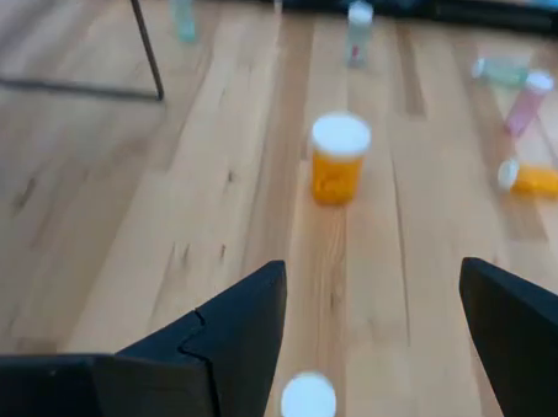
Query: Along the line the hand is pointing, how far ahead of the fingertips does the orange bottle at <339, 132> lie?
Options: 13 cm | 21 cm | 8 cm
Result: 21 cm
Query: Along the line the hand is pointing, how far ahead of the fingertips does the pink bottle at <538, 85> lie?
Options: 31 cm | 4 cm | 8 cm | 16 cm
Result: 31 cm
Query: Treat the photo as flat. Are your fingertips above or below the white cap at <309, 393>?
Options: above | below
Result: above
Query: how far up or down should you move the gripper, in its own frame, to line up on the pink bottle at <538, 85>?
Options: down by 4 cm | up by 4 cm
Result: up by 4 cm
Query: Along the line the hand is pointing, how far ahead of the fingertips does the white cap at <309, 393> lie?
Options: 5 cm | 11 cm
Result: 5 cm
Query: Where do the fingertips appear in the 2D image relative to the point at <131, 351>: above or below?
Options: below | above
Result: above
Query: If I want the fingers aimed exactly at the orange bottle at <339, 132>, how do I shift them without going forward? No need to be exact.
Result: left by 1 cm, up by 1 cm
